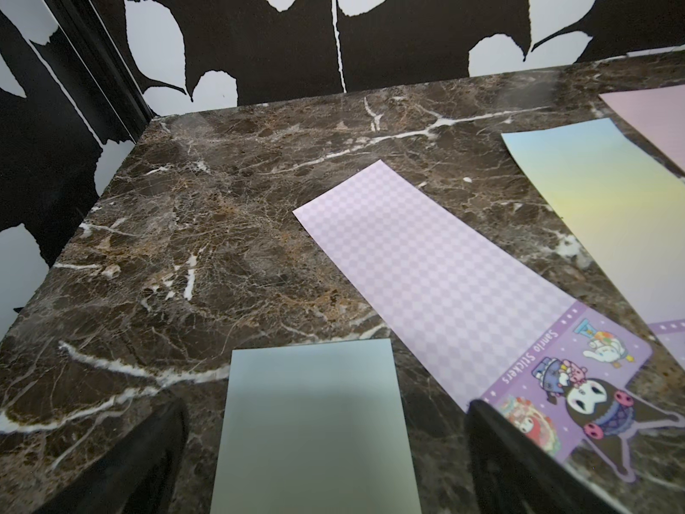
The real-world distance between pixel <406, 287> and pixel <242, 98> is approximately 14 inches.
The straight-line distance between pixel <496, 166> and pixel <587, 123> is 4 inches.
A string stretched from pixel <358, 306> to pixel <151, 481> would measure 5 inches.
Measured from the camera, pixel <358, 306> is 7 inches away.
Relative to the camera, pixel <151, 481> sits at a depth of 3 inches.
Given pixel <587, 123> and pixel <406, 287>, the farther one from the lens is pixel <587, 123>.
The picture puts pixel <496, 166> at a depth of 10 inches.
